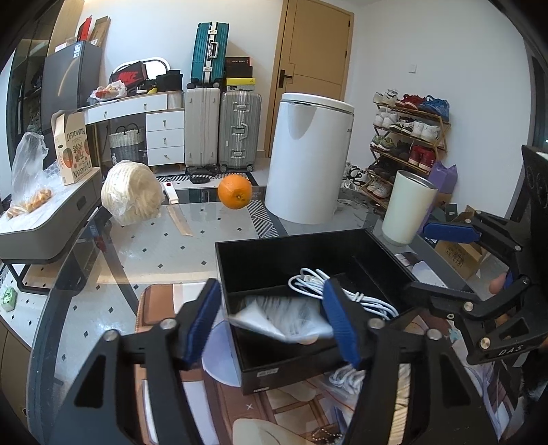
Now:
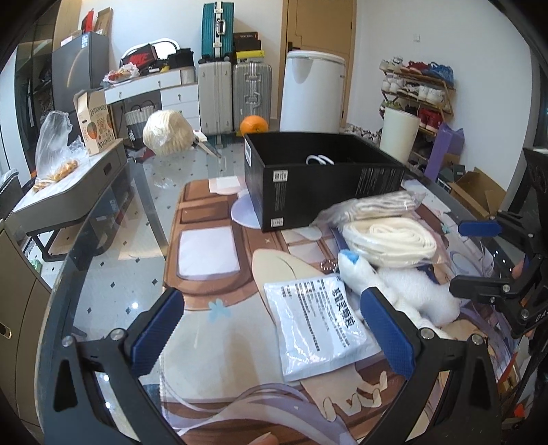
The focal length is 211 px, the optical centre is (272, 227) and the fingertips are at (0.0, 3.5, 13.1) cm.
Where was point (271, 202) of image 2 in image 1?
[254, 383]
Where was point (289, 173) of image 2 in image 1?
[279, 368]
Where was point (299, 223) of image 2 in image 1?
[289, 383]
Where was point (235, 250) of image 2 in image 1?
[210, 418]
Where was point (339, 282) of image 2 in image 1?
out of view
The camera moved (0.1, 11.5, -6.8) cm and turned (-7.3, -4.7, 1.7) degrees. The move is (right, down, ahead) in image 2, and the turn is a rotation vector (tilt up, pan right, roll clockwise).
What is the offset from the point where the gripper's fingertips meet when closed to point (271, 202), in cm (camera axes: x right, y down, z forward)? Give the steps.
In image 1: (254, 383)
Lens distortion: too large to triangulate
Estimated depth ≈ 19.5 cm
Right of the camera = (x - centre x) × depth / focal length = (271 - 272) × 19.5 / 211 = -0.1 cm
Down from the camera = (y - centre y) × depth / focal length = (202 - 227) × 19.5 / 211 = -2.3 cm
From the fingertips = (right, down, depth) - fingertips = (-0.1, -2.3, 19.5) - (0.0, 3.5, 13.1) = (-0.1, -5.8, 6.4) cm
Would the fingertips close on that exact spot? no
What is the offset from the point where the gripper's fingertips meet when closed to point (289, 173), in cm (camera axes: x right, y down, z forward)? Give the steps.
In image 1: (279, 368)
Lens distortion: too large to triangulate
Estimated depth ≈ 17.9 cm
Right of the camera ≈ 1.5 cm
Down from the camera ≈ -4.8 cm
From the fingertips = (right, down, depth) - fingertips = (1.5, -4.8, 17.9) - (0.0, 3.5, 13.1) = (1.5, -8.3, 4.8) cm
Would the fingertips close on that exact spot? no
